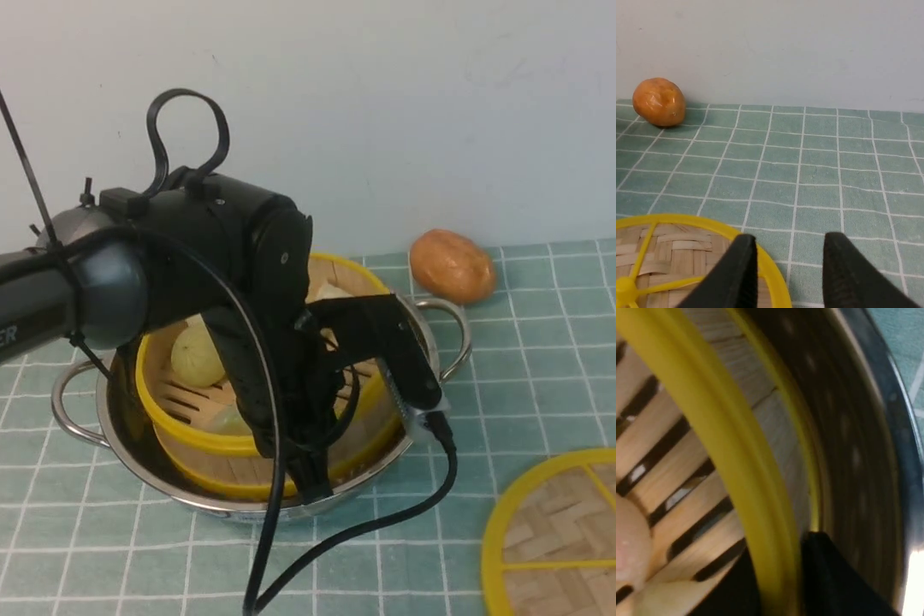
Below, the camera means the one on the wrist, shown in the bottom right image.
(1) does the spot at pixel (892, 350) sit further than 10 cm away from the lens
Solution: yes
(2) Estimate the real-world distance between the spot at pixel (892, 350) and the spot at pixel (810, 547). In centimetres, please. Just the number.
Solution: 9.3
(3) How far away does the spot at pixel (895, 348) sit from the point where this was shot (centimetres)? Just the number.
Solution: 15.4
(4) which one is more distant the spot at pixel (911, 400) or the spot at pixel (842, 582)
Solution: spot at pixel (911, 400)
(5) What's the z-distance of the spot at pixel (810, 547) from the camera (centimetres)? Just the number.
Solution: 10.4
